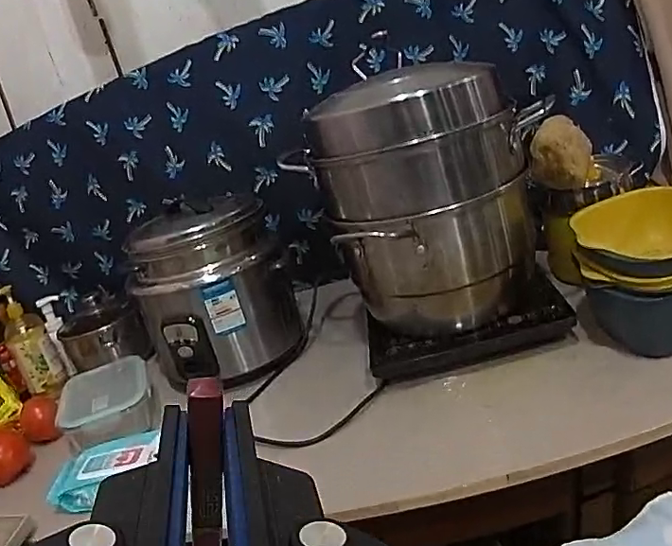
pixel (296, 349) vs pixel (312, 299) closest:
pixel (296, 349)
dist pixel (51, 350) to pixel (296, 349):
472mm
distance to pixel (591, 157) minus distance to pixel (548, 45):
-122mm
